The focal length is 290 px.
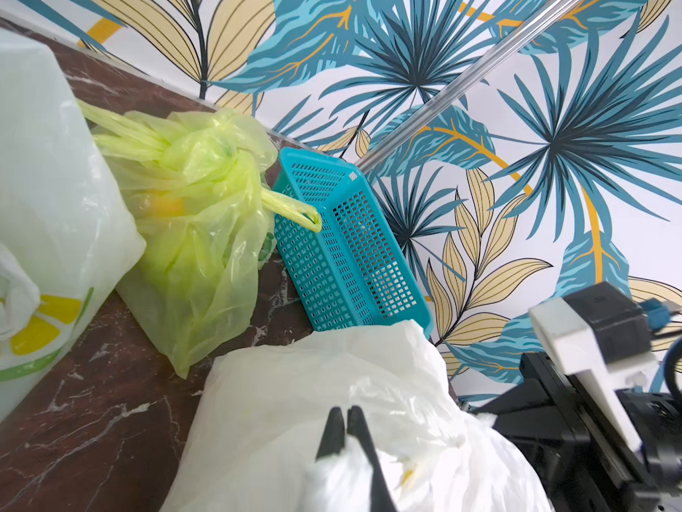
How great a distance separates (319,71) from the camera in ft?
1.892

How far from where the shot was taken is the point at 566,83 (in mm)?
661

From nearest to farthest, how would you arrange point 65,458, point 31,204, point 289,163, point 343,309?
point 31,204 → point 65,458 → point 343,309 → point 289,163

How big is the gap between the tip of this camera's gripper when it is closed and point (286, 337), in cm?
33.1

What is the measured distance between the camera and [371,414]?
0.140 m

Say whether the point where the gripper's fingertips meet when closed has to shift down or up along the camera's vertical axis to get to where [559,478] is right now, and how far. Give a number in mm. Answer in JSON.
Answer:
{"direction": "down", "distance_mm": 91}

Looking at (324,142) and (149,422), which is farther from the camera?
(324,142)

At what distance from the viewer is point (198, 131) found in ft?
0.872

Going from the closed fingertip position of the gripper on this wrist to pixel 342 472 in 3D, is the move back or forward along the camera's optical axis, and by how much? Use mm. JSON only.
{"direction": "back", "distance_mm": 28}

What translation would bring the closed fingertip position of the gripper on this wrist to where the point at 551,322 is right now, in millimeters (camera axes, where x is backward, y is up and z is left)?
(-73, 13, -123)

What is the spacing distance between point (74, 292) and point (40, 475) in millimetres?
120

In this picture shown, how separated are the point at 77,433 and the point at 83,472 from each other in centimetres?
2.6

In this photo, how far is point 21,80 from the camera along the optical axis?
16.7 centimetres

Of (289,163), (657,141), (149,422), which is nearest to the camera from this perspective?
(149,422)

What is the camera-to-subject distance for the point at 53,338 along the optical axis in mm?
193

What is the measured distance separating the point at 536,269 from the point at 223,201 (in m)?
0.735

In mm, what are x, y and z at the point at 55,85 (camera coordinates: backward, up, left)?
(-174, 96, 171)

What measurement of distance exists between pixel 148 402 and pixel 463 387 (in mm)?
775

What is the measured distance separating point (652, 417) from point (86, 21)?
2.191 ft

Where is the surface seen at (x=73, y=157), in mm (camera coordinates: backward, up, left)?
(-184, 59, 170)

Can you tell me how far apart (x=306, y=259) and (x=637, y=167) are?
2.363ft

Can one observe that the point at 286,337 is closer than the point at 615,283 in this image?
Yes

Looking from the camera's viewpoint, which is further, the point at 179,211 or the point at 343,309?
the point at 343,309

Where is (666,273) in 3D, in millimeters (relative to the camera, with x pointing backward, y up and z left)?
(-571, -33, -661)

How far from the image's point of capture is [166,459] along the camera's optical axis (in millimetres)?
254

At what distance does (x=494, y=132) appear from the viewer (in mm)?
747

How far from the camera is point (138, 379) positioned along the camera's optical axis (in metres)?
0.262
